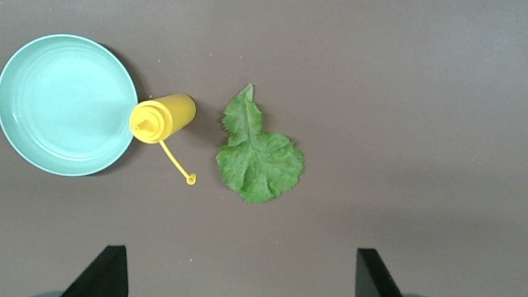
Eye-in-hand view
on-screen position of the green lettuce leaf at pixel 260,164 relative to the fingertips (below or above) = Above.
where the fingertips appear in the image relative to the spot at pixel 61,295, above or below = Above.
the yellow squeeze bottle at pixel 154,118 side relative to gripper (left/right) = Left.
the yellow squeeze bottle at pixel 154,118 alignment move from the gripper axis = Left: 11.0cm and up: 2.6cm.
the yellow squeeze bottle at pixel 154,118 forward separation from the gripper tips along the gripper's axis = 25.5cm.
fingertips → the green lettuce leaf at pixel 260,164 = 39.8cm.
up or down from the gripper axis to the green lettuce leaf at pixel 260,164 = Down.
